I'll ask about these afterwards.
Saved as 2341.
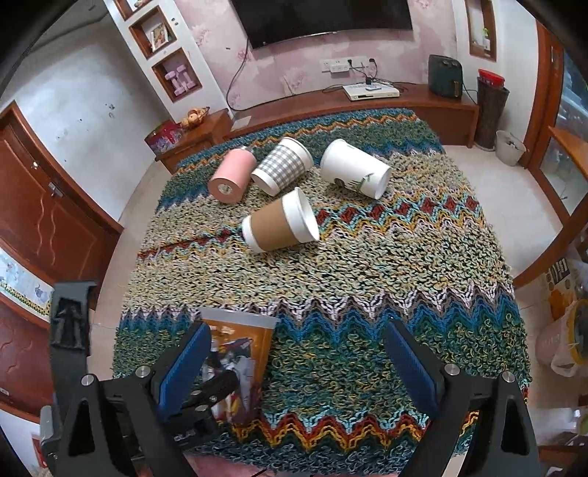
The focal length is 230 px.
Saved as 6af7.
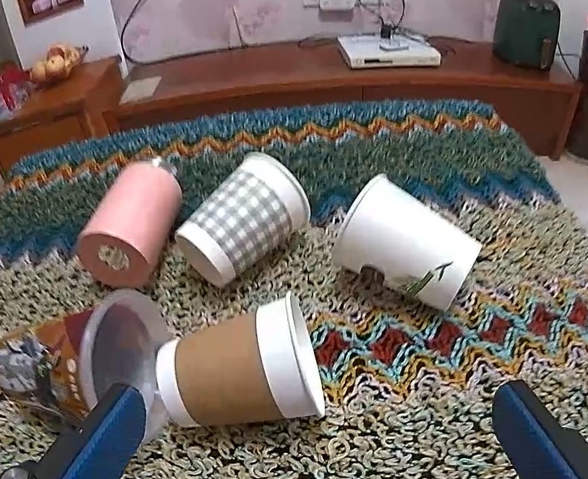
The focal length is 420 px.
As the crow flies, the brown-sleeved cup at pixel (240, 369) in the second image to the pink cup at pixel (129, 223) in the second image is 152 mm.
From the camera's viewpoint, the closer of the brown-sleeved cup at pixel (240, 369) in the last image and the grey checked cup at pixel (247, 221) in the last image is the brown-sleeved cup.
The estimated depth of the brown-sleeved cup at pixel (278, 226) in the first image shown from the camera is 264 mm.
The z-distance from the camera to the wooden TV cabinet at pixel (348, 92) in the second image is 1257 mm.
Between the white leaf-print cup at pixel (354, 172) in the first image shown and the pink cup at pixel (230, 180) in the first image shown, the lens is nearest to the white leaf-print cup.
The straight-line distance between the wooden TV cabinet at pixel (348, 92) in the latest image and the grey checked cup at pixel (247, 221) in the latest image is 1088 mm.
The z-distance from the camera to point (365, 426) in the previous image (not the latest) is 179 mm.
